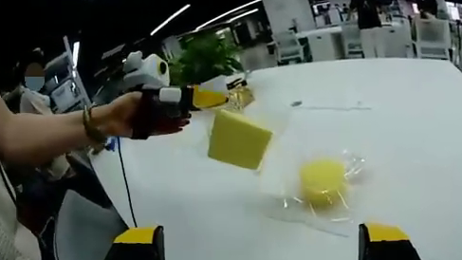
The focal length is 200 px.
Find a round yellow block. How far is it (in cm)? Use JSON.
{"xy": [321, 176], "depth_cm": 30.7}
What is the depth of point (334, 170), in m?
0.31
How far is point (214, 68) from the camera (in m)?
0.83
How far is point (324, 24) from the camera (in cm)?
482.6
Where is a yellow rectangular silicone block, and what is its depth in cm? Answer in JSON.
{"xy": [238, 140], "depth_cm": 28.6}
